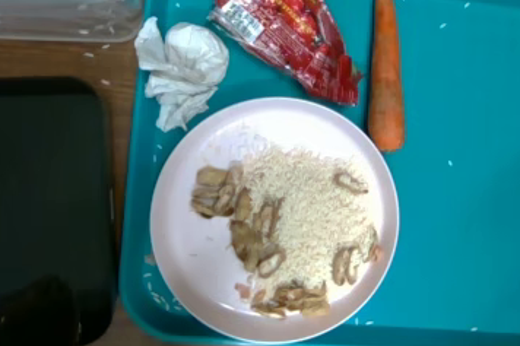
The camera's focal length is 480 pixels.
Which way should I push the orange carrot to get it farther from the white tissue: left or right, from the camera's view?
right
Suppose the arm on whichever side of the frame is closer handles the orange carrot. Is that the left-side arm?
no
